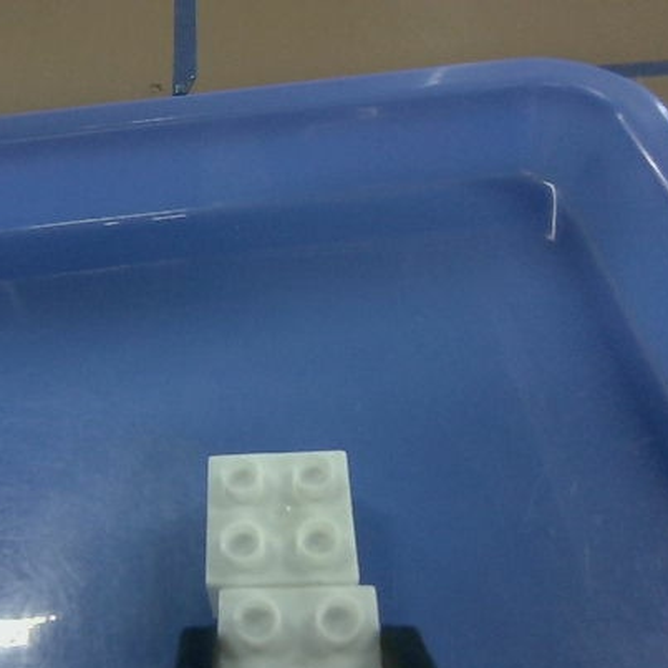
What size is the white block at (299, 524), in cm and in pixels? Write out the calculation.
Physical size ~ 3.1 cm
Endpoints: (207, 534), (351, 519)
Size in the image = sqrt((351 - 207)**2 + (534 - 519)**2) = 145 px
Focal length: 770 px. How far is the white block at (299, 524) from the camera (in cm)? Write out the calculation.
Depth = focal length * physical size / size in the image = 770 * 3.1 / 145 = 16.5 cm
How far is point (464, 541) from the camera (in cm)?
18.2
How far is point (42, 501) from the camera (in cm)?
19.7
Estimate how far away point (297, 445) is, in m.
0.20
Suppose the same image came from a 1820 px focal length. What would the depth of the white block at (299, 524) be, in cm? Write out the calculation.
Depth = focal length * physical size / size in the image = 1820 * 3.1 / 145 = 38.9 cm
